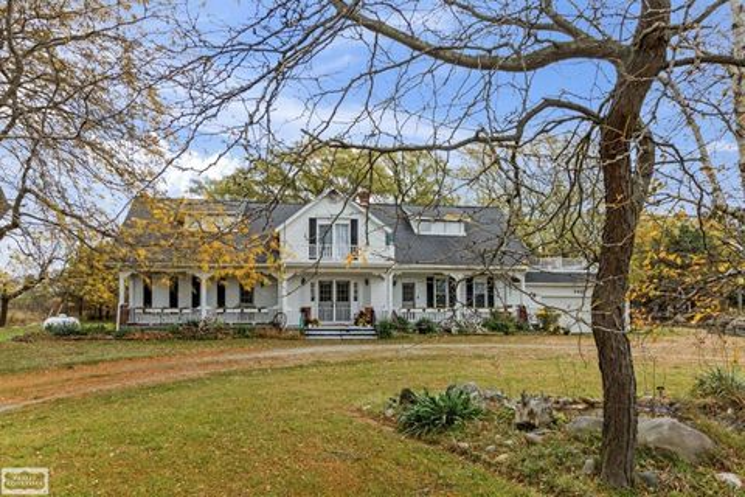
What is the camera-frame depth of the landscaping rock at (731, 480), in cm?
557.8
